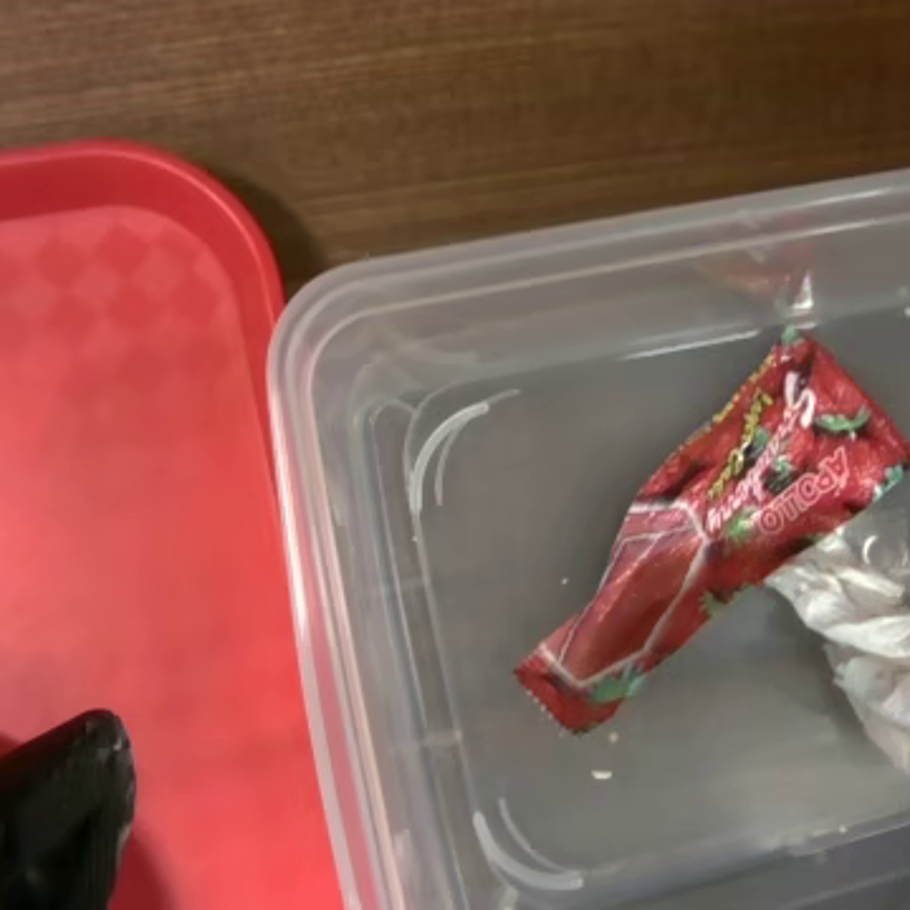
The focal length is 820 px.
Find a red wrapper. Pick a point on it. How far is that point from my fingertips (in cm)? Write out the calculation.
Where the fingertips would meet: pixel (521, 753), depth ~ 9.5 cm
Red wrapper: pixel (716, 537), depth ~ 24.1 cm
Forward = object depth - fingertip depth = 24.1 - 9.5 = 14.6 cm
Right of the fingertips ~ 5.7 cm
Down from the fingertips ~ -1.0 cm
Total distance = sqrt(forward**2 + right**2 + down**2) = sqrt(14.6**2 + 5.7**2 + (-1.0)**2) = 15.7 cm
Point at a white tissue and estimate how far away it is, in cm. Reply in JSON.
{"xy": [898, 643], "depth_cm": 23.6}
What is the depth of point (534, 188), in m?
0.26
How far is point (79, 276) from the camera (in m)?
0.24
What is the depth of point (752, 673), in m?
0.26
